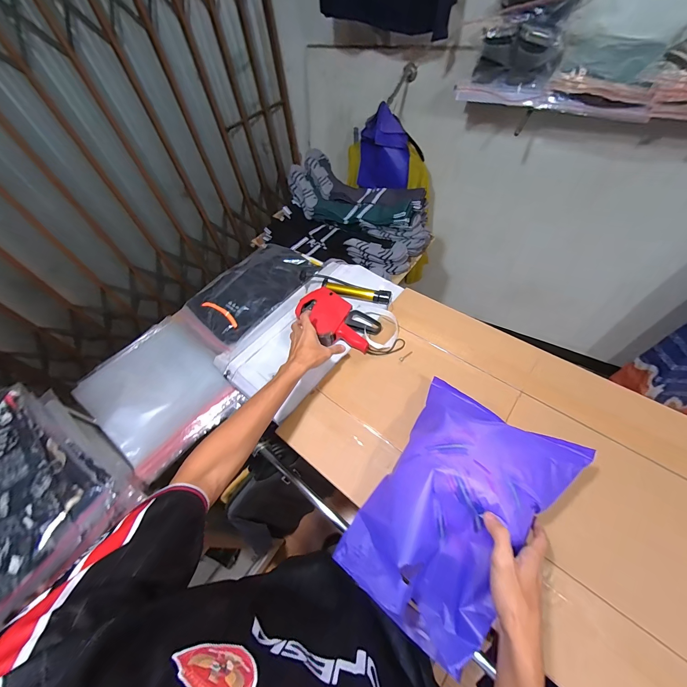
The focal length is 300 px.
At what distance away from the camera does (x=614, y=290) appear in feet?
4.654

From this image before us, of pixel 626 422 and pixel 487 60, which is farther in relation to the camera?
pixel 487 60

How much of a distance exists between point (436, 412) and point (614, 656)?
1.280 feet

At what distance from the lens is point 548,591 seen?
0.449m

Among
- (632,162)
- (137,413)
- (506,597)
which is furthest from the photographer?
(632,162)

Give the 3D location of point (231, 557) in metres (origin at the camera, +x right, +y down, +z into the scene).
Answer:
(-0.370, 0.706, 0.985)

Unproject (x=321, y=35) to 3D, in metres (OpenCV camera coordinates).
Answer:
(-0.103, -1.420, 1.377)

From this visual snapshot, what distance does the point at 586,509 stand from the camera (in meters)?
0.503

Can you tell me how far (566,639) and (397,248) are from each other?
0.953 metres

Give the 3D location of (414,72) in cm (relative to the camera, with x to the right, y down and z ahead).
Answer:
(30.5, -116.2, 128.2)

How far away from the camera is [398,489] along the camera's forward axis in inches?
18.06

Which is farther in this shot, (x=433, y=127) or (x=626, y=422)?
(x=433, y=127)

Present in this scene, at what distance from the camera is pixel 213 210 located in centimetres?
172.9

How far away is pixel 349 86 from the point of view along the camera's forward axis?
1500mm

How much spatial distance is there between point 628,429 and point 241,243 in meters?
2.078

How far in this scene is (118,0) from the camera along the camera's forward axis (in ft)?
3.584

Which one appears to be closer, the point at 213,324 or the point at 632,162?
the point at 213,324

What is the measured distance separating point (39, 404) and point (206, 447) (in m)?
0.470

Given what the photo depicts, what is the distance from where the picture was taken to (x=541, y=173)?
4.317 feet

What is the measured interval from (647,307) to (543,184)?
73.7cm

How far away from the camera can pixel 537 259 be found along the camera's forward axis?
1562mm

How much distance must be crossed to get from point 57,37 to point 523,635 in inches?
75.38

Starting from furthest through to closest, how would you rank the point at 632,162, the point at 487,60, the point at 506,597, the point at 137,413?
the point at 632,162, the point at 487,60, the point at 137,413, the point at 506,597
